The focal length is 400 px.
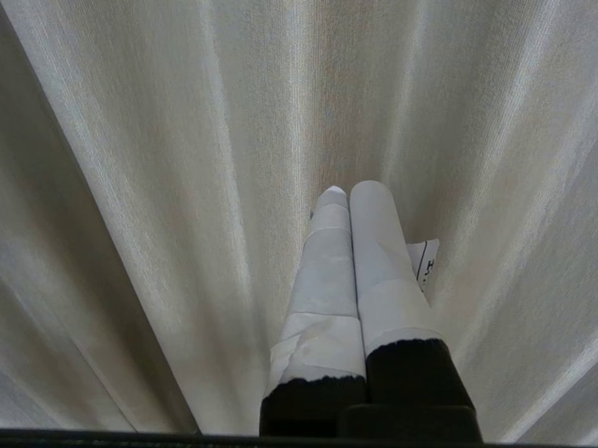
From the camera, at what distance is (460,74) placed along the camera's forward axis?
0.659 feet

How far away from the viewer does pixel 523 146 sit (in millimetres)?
221

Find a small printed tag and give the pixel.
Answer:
[427, 264]

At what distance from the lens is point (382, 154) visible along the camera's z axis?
0.235 metres

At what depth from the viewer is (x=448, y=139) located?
223mm

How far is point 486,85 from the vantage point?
0.203 metres

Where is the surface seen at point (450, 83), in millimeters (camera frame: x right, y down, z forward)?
(78, -73, 204)

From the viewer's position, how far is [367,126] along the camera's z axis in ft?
0.729

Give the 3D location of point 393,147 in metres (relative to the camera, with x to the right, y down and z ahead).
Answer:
(0.054, -0.044, 0.230)

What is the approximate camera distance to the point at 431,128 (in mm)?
220

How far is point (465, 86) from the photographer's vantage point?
204mm
